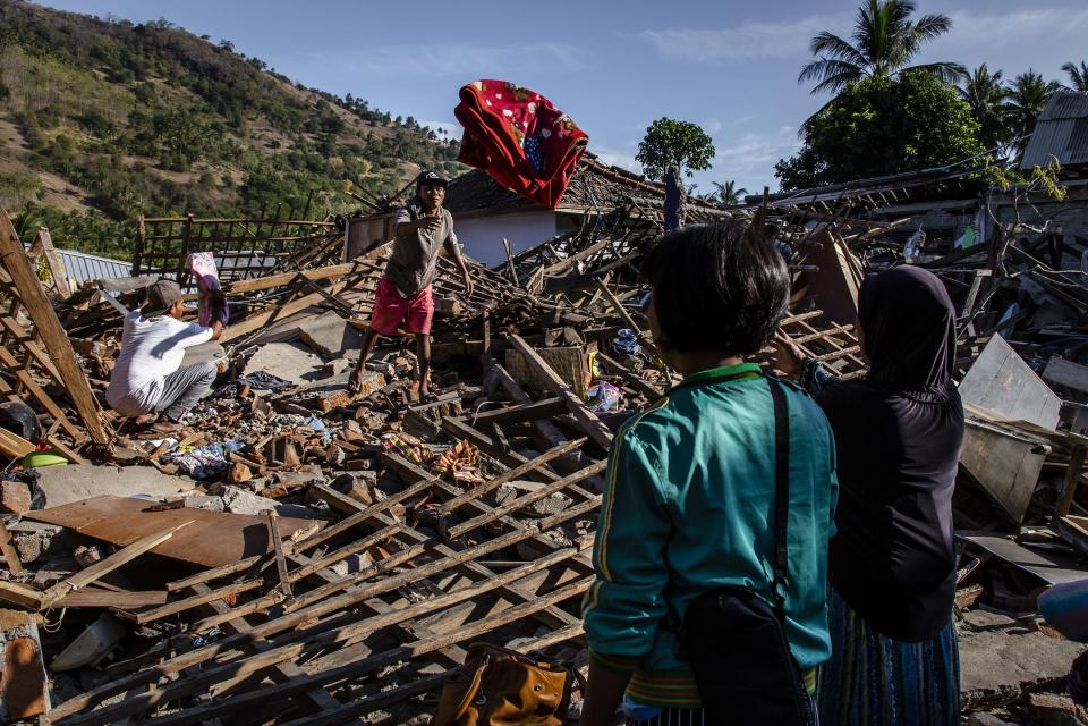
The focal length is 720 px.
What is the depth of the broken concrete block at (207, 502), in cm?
444.1
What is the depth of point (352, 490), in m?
4.623
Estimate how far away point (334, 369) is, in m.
7.238
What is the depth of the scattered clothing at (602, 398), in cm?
622.5
